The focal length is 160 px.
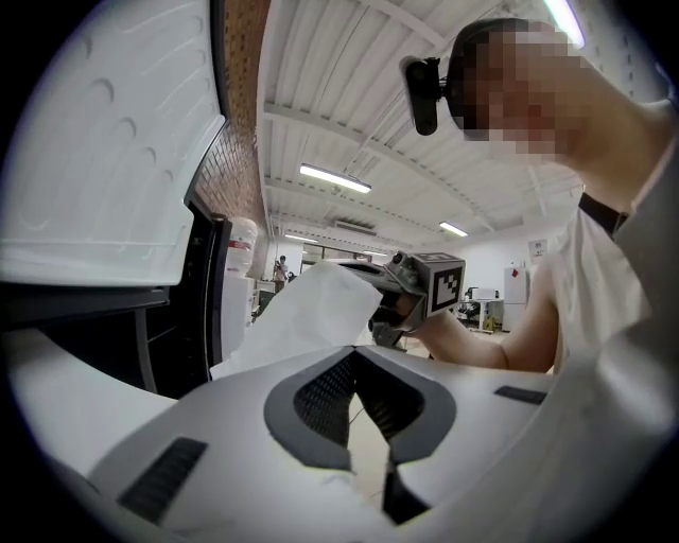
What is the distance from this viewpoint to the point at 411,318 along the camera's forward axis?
187mm

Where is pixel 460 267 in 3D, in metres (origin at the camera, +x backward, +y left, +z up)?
(-0.182, -0.136, 0.006)

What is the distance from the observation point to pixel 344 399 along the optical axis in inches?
3.46

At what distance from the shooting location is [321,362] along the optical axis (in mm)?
85

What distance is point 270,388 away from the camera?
58 mm

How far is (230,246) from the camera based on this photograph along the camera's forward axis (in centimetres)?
107.0

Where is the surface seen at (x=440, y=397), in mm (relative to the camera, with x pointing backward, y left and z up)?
(-51, -35, -50)

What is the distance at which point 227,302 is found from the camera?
1.066 meters

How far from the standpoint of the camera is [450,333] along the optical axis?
0.782 ft

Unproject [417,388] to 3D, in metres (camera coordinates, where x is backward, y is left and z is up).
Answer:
(-0.058, -0.028, -0.050)

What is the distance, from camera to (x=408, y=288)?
0.179 meters

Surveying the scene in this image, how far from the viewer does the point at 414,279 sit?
7.35 inches

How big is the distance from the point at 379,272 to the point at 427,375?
0.155 m

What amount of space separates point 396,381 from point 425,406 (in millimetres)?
21
